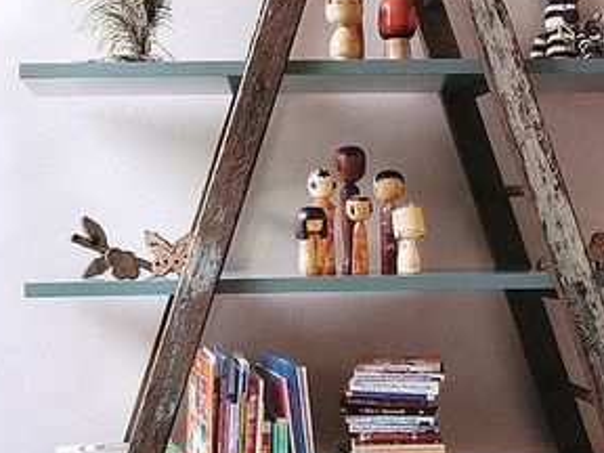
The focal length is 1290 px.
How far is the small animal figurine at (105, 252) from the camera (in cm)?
293.4
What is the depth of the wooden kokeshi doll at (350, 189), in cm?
296.1
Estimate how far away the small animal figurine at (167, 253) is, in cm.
290.6
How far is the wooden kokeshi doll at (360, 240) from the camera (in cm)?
290.4
